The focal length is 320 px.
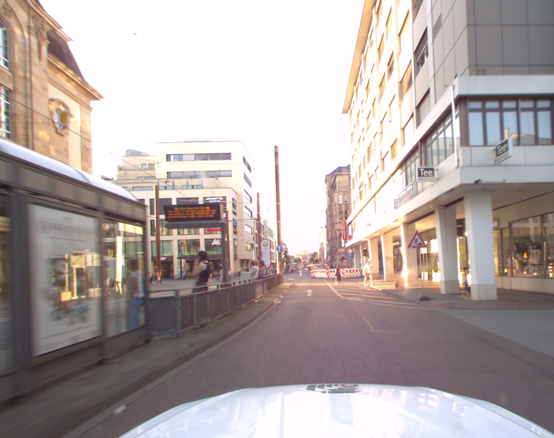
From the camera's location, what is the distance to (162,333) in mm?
6391

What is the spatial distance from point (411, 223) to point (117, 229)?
17678 mm

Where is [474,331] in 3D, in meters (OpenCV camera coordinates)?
(4.39, 2.44, 6.24)

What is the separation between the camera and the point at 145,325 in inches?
240

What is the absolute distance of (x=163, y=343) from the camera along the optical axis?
6138 mm

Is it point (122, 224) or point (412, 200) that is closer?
point (122, 224)

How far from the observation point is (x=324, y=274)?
38423 millimetres

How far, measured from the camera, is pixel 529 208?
12.7 meters

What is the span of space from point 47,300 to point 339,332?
5.21 m

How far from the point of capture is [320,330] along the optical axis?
7.38m

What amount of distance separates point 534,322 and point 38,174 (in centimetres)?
982

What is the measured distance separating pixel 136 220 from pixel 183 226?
146 inches

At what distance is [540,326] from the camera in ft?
20.4

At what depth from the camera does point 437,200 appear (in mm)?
13280

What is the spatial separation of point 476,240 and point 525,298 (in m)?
2.80

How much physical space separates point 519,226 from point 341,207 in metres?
53.6

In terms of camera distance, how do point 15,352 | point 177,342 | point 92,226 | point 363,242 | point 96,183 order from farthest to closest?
point 363,242
point 177,342
point 96,183
point 92,226
point 15,352

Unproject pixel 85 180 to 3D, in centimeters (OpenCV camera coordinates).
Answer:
(-274, -52, 534)

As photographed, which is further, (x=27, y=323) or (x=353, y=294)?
(x=353, y=294)

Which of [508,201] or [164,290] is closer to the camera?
[164,290]

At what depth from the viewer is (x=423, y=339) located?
228 inches

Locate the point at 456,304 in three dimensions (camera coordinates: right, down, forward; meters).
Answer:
(6.57, 3.03, 10.47)

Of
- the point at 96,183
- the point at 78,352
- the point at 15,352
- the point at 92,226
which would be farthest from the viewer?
the point at 96,183
